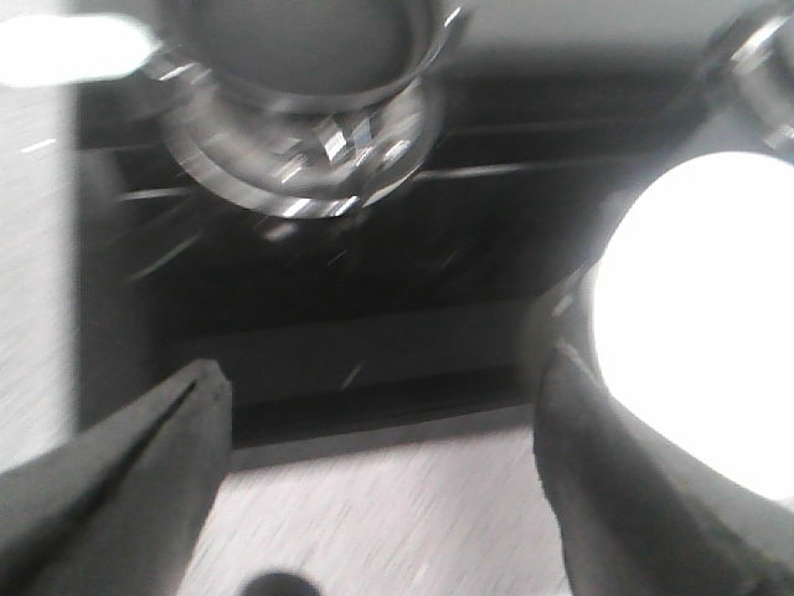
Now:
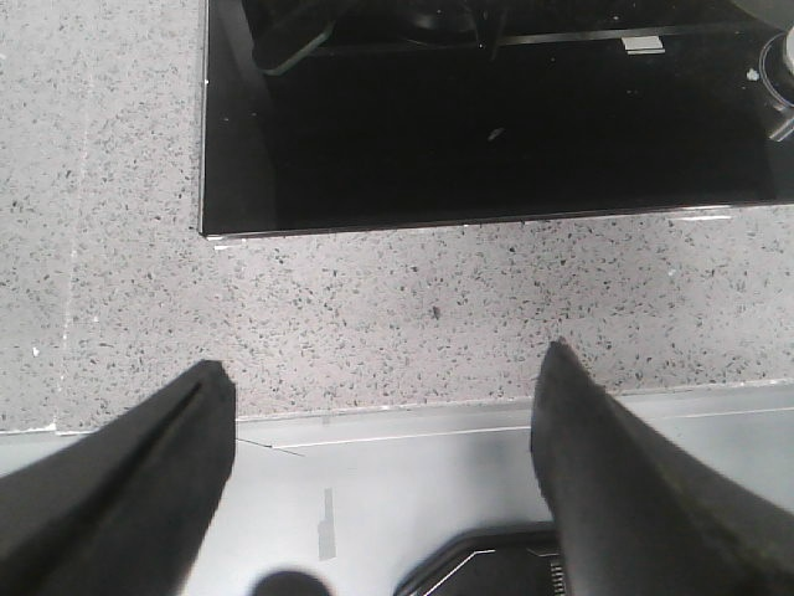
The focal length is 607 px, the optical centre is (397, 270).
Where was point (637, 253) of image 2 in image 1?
[483, 480]
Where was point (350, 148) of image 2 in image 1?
hidden
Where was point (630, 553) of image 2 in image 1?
on the gripper
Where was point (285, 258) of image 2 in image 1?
hidden
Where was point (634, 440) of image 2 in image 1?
on the gripper
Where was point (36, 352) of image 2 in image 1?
out of view
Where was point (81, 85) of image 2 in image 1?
out of view
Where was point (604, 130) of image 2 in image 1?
[450, 362]
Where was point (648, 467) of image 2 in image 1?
on the gripper
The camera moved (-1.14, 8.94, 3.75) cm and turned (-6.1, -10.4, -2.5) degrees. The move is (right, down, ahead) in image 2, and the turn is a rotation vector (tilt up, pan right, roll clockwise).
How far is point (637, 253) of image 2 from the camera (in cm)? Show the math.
In image 1: (483, 480)
Lens distortion: small
Without the rotation = (483, 480) rotated by (6.1, 10.4, 2.5) degrees = (587, 423)
Shift in y = 423 - 253 = 170 px
Pixels from centre = 423 - 270 = 153 px
Depth = (focal length · move down - pixels from centre · move ahead) / shift = (607 · 8.94 - 153 · 3.75) / 170 = (5426.58 - 573.75) / 170 = 4852.83 / 170 = 28.5 cm
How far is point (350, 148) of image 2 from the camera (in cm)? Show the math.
In image 1: hidden, so can't triangulate
Estimated depth ≈ 30.7 cm
